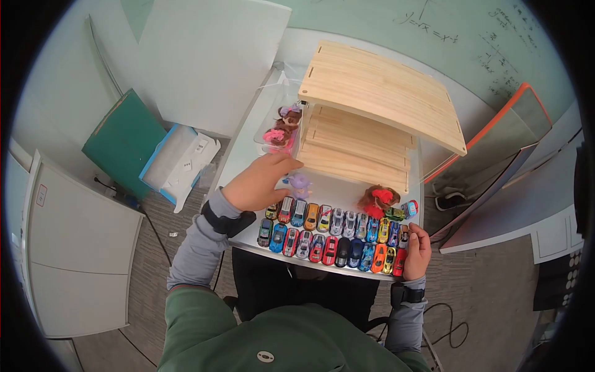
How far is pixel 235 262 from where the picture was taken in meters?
0.538

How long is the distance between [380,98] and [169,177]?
1422 mm

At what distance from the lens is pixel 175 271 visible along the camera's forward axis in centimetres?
27.9

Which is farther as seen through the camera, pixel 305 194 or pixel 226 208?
pixel 305 194

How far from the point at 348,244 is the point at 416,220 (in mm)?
221

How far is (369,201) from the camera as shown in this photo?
446 mm

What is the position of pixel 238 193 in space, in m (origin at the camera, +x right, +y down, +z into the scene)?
(-0.097, 0.004, 0.298)

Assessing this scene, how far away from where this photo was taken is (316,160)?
0.498m

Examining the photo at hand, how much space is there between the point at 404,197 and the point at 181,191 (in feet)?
4.239

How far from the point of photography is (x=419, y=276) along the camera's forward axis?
0.350 metres

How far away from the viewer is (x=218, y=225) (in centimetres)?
29.9

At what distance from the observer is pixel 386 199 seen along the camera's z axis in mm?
376

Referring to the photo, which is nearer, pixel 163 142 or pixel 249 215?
pixel 249 215

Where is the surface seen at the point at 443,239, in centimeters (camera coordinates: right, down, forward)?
(110.7, 37.4, 111.0)

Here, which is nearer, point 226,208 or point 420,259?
point 226,208

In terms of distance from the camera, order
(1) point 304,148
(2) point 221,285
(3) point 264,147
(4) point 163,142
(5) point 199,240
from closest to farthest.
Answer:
(5) point 199,240, (3) point 264,147, (1) point 304,148, (2) point 221,285, (4) point 163,142

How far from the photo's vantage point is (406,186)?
477mm

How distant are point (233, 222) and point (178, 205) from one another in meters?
1.040

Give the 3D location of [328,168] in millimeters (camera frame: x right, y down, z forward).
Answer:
(79, -58, 491)

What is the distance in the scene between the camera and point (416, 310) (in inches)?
12.82

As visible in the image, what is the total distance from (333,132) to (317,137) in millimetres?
46

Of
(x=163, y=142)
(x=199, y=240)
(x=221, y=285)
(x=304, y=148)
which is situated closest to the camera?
(x=199, y=240)

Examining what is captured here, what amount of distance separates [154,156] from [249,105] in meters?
0.983
